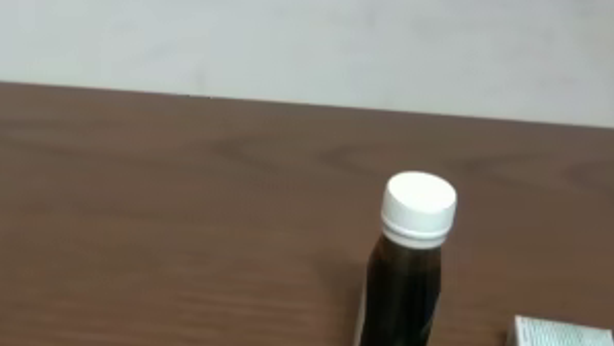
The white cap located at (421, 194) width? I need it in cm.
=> 2.7 cm
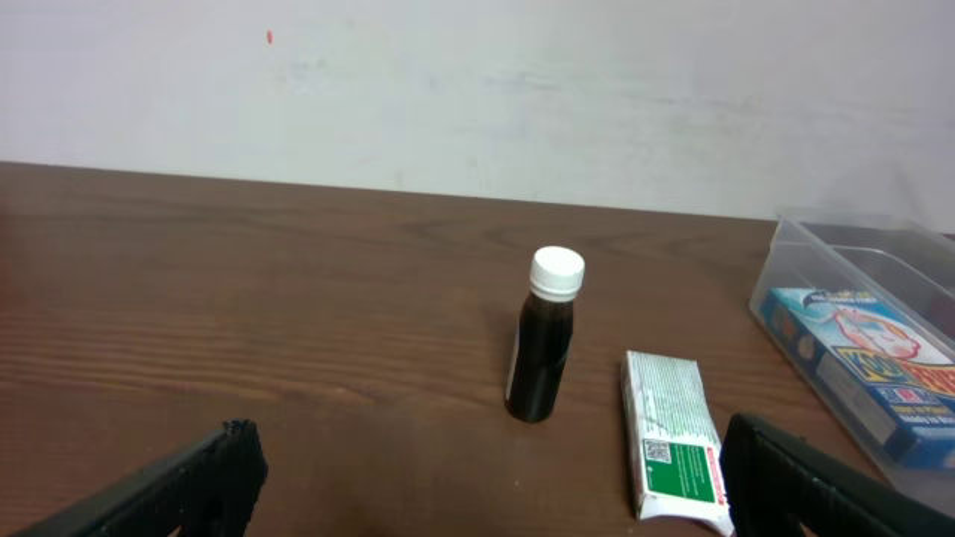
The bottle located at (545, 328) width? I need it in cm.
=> 3.2 cm
